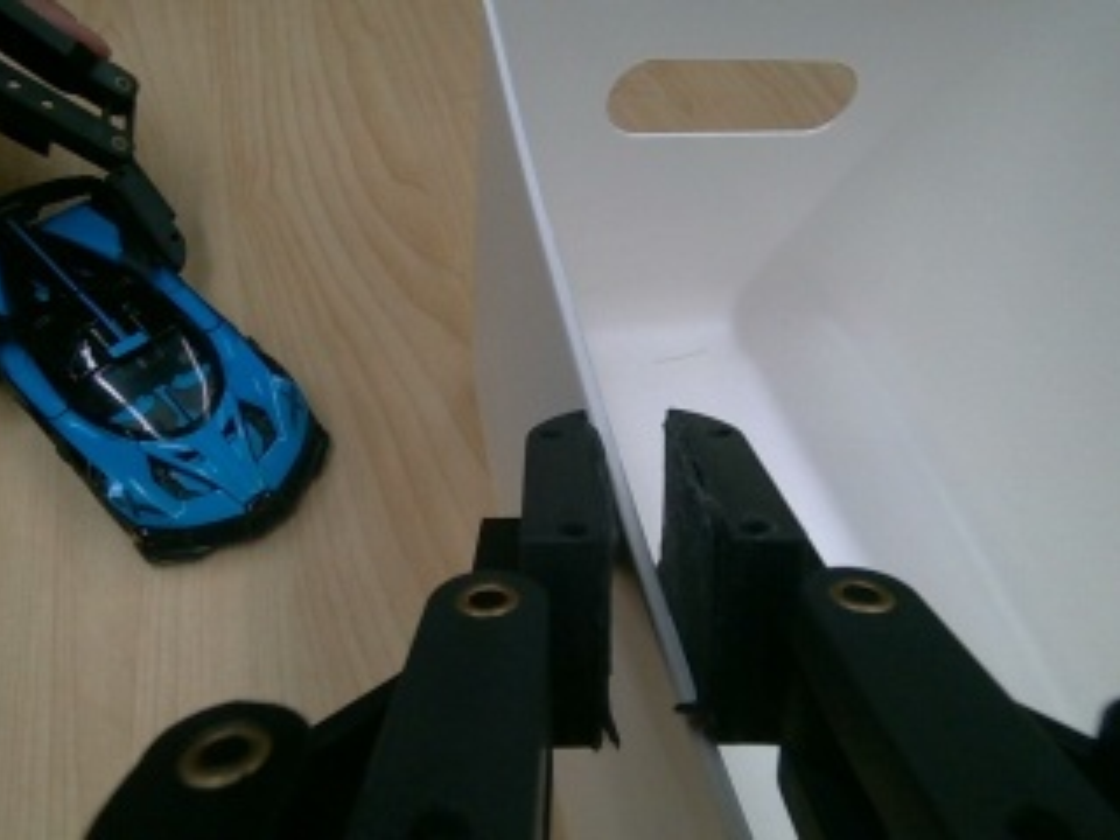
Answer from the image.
Q1. How far does the camera sit from the car?
1. 43.5 centimetres
2. 23.7 centimetres
3. 79.8 centimetres
A1. 2

Q2. Tell me if the car would slide into a 10 centimetres opening without touching the sides.
1. Yes
2. No
A2. 1

